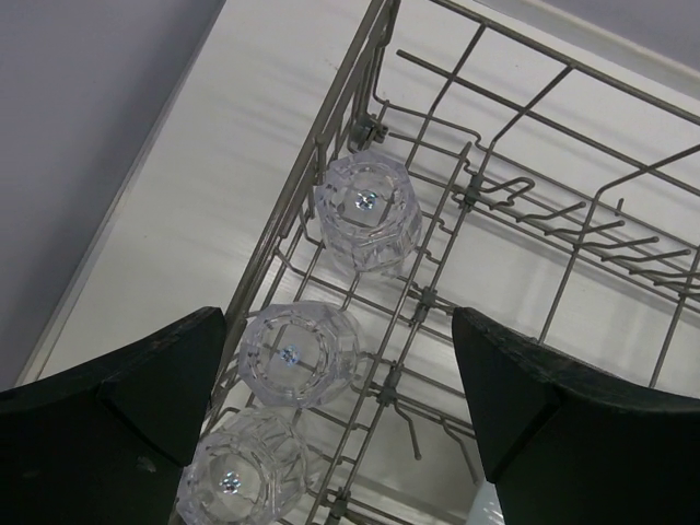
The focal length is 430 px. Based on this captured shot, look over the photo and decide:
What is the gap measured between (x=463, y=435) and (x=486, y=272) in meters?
0.152

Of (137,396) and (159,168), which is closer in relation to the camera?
(137,396)

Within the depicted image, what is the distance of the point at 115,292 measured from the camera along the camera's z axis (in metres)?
0.382

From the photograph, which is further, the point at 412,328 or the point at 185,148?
the point at 185,148

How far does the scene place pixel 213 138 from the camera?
404 millimetres

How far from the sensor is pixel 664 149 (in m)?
0.436

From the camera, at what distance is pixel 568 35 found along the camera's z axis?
1.456ft

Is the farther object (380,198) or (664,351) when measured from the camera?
(664,351)

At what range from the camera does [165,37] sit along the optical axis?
40.0cm

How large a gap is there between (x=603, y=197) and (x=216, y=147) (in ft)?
1.256

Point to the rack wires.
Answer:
(470, 198)

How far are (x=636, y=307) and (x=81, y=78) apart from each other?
20.96 inches

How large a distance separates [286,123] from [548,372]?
1.235ft

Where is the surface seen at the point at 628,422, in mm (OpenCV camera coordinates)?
(36, 20, 56)

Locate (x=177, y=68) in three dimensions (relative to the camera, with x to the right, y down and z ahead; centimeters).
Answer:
(-17.3, -19.7, 41.9)

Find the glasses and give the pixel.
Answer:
[366,211]

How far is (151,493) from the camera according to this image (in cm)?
9.8

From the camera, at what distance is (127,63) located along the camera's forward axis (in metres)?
0.372

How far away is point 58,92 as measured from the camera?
318 millimetres
